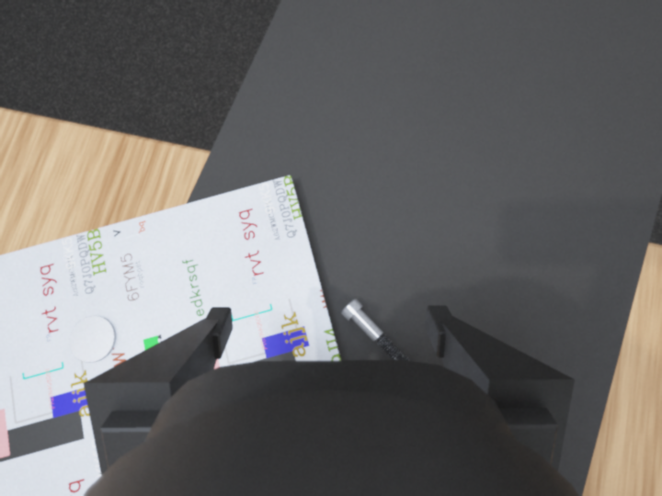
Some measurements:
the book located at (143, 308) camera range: 21.0 cm.
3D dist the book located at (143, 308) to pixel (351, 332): 9.3 cm.
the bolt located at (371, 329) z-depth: 20.5 cm.
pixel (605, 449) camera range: 19.7 cm.
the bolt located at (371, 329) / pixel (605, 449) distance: 10.8 cm.
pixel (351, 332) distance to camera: 21.2 cm.
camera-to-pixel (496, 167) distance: 22.5 cm.
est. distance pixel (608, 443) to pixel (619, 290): 6.5 cm.
